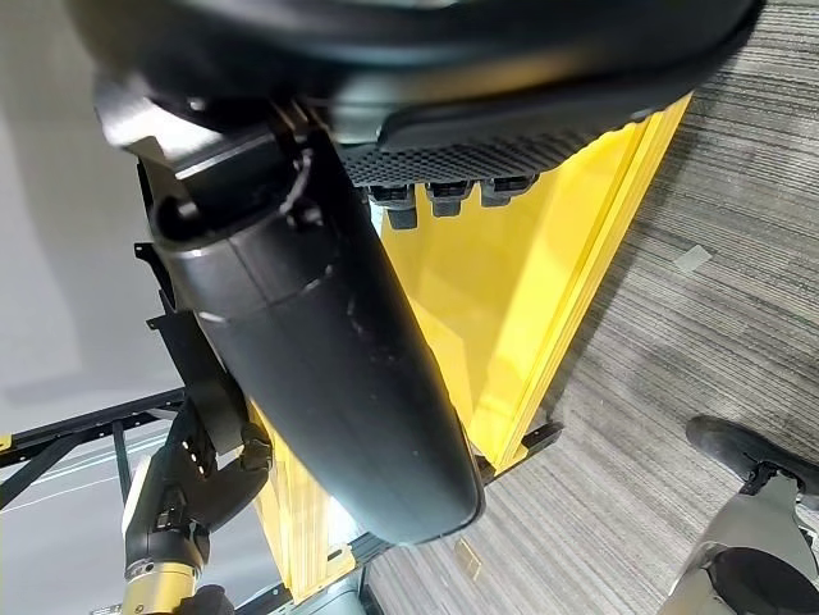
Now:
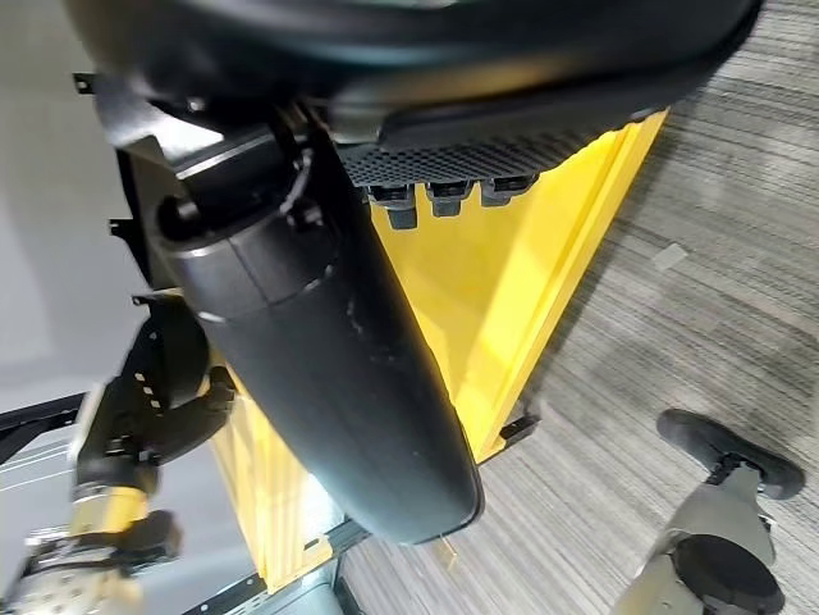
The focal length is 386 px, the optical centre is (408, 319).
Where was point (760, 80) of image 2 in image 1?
[781, 76]
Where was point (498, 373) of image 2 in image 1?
[517, 381]
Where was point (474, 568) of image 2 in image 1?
[500, 579]
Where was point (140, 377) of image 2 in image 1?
moved
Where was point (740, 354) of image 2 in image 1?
[771, 358]
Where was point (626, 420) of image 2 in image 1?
[653, 428]
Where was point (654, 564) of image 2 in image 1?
[689, 579]
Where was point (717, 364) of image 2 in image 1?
[747, 369]
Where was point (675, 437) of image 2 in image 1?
[705, 445]
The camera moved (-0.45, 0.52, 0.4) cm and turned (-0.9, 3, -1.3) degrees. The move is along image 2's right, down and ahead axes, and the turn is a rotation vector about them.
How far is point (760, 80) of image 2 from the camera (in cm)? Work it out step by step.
Match in image 1: (781, 76)
Lens distortion: small
With the camera's turn undone = (781, 76) rotated by (0.9, -3, 1.3) degrees = (752, 87)
Shift in x = 752 - 760 = -8 px, too small to triangulate
Estimated depth ≈ 47.8 cm
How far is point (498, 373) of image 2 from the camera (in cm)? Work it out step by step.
Match in image 1: (517, 381)
Lens distortion: small
With the camera's turn undone = (517, 381) rotated by (0.9, -3, 1.3) degrees = (494, 376)
Shift in x = 494 - 498 = -4 px, too small to triangulate
Estimated depth ≈ 53.2 cm
